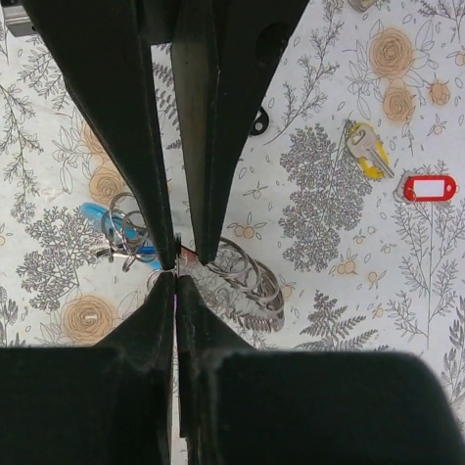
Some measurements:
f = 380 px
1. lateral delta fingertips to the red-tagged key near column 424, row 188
21.0 centimeters right.
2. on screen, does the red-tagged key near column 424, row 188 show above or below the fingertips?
Above.
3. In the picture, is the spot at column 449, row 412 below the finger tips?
Yes.
